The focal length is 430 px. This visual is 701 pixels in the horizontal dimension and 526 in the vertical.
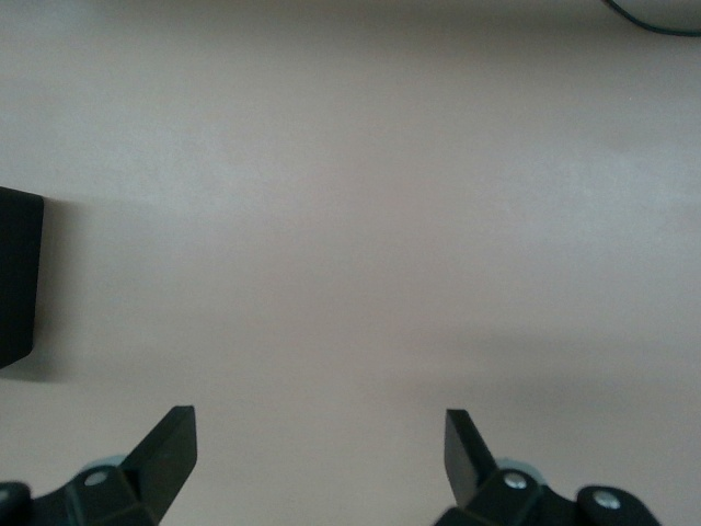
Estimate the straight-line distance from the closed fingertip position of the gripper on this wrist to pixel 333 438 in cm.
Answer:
46.9

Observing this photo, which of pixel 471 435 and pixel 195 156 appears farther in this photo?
pixel 195 156

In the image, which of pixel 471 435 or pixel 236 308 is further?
pixel 236 308

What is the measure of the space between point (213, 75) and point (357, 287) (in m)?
0.344

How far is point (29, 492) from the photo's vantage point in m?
0.111

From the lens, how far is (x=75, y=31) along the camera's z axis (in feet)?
1.824

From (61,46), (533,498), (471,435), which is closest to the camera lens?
(533,498)

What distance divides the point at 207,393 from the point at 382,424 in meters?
0.249

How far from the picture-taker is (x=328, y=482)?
0.598 m

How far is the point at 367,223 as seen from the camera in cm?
57.5

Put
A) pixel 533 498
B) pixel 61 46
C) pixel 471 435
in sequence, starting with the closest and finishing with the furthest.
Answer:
pixel 533 498 → pixel 471 435 → pixel 61 46

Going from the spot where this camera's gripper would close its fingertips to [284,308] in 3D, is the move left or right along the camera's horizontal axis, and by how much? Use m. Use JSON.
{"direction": "left", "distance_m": 0.084}

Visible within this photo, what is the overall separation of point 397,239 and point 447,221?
7.2 cm

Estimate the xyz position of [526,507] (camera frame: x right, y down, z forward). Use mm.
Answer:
(39, 55, 95)

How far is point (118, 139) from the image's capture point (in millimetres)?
565

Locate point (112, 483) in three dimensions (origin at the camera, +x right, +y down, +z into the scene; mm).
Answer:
(-60, 55, 105)

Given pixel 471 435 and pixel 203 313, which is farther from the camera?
pixel 203 313

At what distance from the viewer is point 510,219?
0.575 metres

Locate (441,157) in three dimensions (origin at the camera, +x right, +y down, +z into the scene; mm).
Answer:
(119, -144, 569)

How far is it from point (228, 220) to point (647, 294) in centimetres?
58.7

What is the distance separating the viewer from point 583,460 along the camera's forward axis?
59.8cm

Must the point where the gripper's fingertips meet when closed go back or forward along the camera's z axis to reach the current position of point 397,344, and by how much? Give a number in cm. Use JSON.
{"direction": "forward", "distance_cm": 42.2}

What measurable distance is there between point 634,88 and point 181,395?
0.748m

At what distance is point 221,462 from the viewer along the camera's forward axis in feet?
1.954

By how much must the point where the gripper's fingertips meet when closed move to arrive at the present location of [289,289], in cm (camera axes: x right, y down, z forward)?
(-7.6, -2.5, 41.6)

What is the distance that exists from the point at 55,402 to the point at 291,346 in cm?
34.3

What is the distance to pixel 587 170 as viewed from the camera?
22.49 inches
